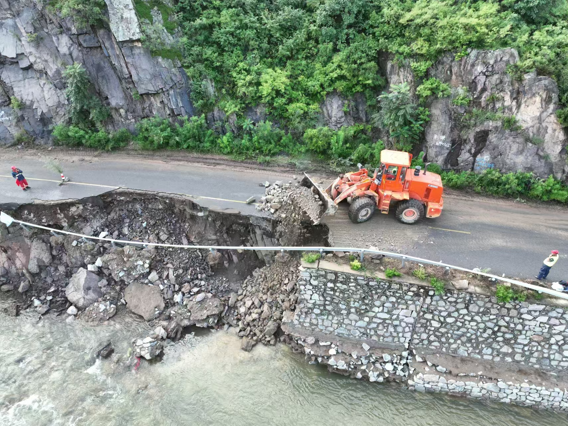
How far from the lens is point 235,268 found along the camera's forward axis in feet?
44.5

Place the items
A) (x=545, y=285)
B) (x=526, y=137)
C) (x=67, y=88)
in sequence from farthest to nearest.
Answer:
(x=67, y=88)
(x=526, y=137)
(x=545, y=285)

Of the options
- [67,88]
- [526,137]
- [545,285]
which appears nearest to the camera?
[545,285]

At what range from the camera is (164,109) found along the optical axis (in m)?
16.4

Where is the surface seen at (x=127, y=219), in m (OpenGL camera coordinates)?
(-6.99, -0.31, -14.17)

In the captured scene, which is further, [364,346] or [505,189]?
[505,189]

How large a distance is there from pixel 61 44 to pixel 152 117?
523 centimetres

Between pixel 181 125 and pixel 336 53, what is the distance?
871 cm

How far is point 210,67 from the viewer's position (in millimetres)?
16530

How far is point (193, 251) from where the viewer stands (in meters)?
13.7

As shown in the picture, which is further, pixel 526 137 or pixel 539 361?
pixel 526 137

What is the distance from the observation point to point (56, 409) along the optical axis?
1004cm

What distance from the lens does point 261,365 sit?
11147 mm

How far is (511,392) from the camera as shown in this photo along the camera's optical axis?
10.0 metres

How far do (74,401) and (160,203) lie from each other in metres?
7.69

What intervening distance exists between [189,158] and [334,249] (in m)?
9.56

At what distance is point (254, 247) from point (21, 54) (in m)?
15.9

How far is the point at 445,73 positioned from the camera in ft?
43.9

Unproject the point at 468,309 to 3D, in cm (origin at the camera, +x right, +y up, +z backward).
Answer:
(588, -309, -1011)

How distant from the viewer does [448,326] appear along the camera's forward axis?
10432 mm

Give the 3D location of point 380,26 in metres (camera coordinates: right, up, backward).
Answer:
(4.48, 8.60, -14.64)

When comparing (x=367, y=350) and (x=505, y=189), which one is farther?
(x=505, y=189)

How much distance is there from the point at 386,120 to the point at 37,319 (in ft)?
54.4
